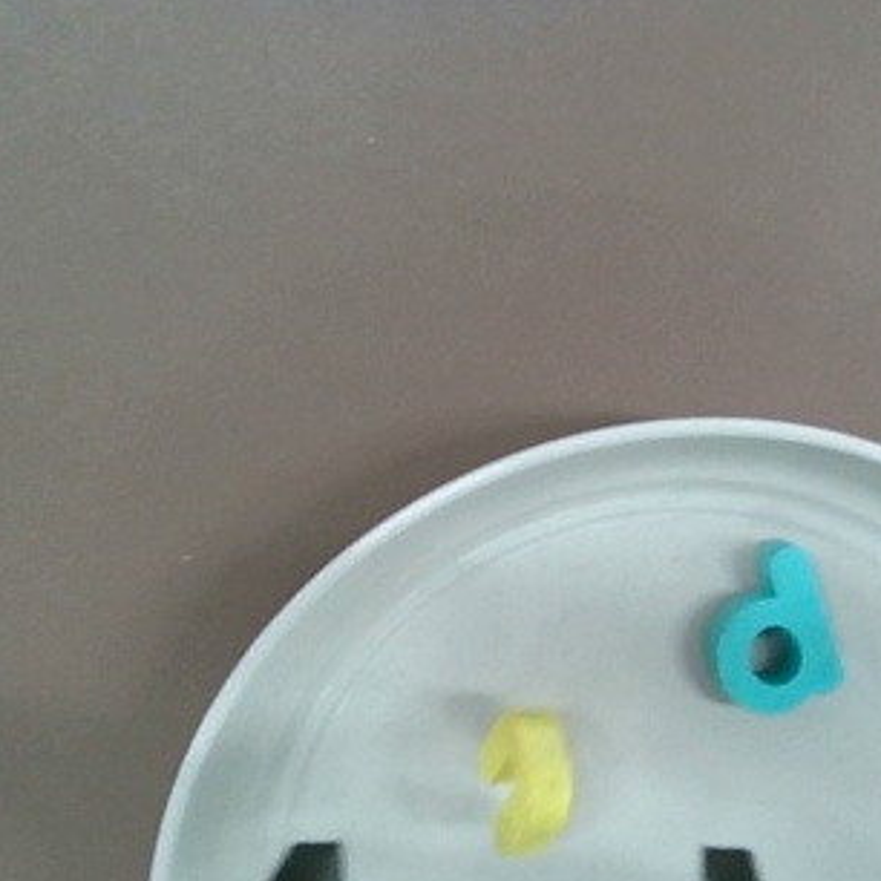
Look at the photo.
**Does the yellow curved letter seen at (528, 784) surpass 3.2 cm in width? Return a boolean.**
false

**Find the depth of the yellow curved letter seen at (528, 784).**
approx. 21 cm

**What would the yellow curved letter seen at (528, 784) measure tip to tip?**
approx. 3 cm

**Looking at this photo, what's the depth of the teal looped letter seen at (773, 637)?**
approx. 22 cm

